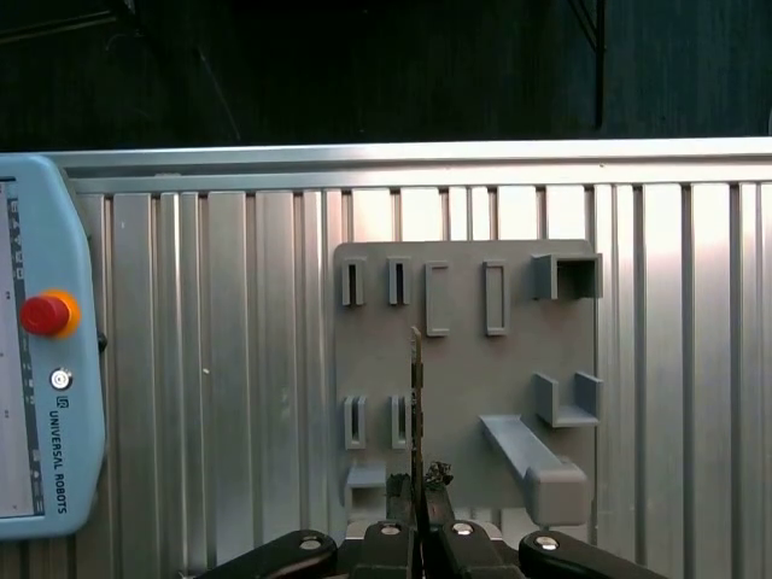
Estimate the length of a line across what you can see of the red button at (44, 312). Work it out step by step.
Actual span ≈ 2.8 cm
Edges: (44, 296), (44, 334)
Span in the image = 334 - 296 = 38 px
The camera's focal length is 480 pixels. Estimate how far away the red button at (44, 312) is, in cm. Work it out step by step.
Distance = focal length × actual span / span in the image = 480 × 2.8 / 38 = 35.4 cm
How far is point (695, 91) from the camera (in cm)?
121.4
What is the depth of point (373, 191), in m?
0.387
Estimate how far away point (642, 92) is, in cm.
121.3
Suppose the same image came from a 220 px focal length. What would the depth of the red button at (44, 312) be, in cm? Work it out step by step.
Distance = focal length × actual span / span in the image = 220 × 2.8 / 38 = 16.2 cm
